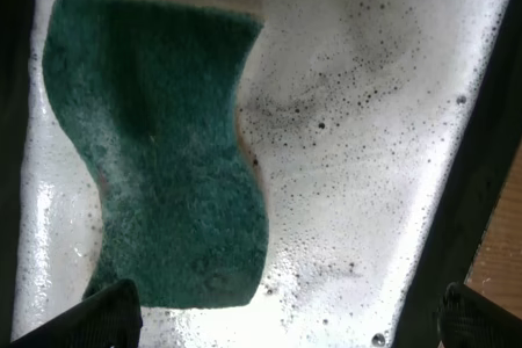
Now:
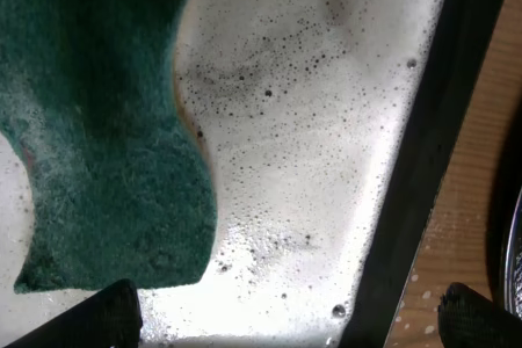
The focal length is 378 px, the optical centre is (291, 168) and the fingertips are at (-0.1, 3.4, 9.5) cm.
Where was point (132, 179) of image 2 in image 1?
[194, 204]
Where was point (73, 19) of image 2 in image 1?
[155, 58]
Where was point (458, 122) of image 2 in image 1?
[510, 158]
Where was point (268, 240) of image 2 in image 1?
[313, 266]
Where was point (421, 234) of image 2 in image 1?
[468, 268]
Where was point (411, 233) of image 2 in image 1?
[457, 266]
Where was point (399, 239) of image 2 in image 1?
[445, 271]
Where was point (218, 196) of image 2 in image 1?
[269, 222]
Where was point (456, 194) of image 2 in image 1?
[502, 229]
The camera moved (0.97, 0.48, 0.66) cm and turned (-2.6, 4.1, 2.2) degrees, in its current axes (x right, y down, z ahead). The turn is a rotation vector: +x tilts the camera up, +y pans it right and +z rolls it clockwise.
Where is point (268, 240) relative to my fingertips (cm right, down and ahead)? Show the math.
Match in image 1: (313, 266)
Lens distortion: small
With the camera's turn undone = (313, 266) rotated by (2.6, -4.1, -2.2) degrees = (289, 247)
Parallax in x = 289 - 268 = 21 px
Pixels from centre = 289 - 291 = -2 px
Depth = (focal length × move right - pixels from centre × move ahead) / parallax = (378 × 0.97 - (-2) × 0.66) / 21 = (366.66 - (-1.32)) / 21 = 367.98 / 21 = 17.5 cm
Right of the camera = (x - centre x) × depth / focal length = (268 - 291) × 17.5 / 378 = -1.1 cm
Down from the camera = (y - centre y) × depth / focal length = (240 - 168) × 17.5 / 378 = 3.3 cm
Offset = (right, down, depth) - fingertips = (-1.1, 3.3, 17.5) - (-0.1, 3.4, 9.5) = (-1.0, -0.1, 8.0) cm
Between the fingers? no
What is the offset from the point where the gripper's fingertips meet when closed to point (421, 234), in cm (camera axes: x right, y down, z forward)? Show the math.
Match in image 1: (468, 268)
Lens distortion: small
With the camera's turn undone = (468, 268) rotated by (2.6, -4.1, -2.2) degrees = (438, 241)
Parallax in x = 438 - 421 = 17 px
Pixels from centre = 438 - 291 = 147 px
Depth = (focal length × move right - pixels from centre × move ahead) / parallax = (378 × 0.97 - 147 × 0.66) / 17 = (366.66 - 97.02) / 17 = 269.64 / 17 = 15.9 cm
Right of the camera = (x - centre x) × depth / focal length = (421 - 291) × 15.9 / 378 = 5.5 cm
Down from the camera = (y - centre y) × depth / focal length = (234 - 168) × 15.9 / 378 = 2.8 cm
Offset = (right, down, depth) - fingertips = (5.5, 2.8, 15.9) - (-0.1, 3.4, 9.5) = (5.6, -0.6, 6.4) cm
Between the fingers? no
